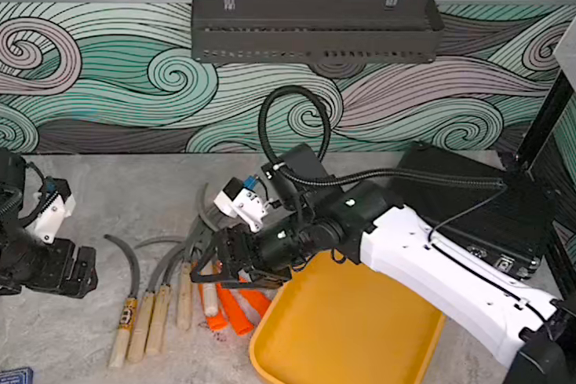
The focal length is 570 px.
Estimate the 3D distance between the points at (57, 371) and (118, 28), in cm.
61.5
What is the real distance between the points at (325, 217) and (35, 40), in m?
0.727
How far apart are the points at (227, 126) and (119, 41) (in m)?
0.285
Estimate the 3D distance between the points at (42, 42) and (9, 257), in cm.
57.8
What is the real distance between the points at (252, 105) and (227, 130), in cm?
7.9
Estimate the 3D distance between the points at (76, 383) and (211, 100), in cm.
60.1
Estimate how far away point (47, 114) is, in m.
1.192
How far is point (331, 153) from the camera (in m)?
1.267
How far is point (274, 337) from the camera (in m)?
0.955
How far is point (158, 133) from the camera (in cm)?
122.5
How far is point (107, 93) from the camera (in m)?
1.163
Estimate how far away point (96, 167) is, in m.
1.225
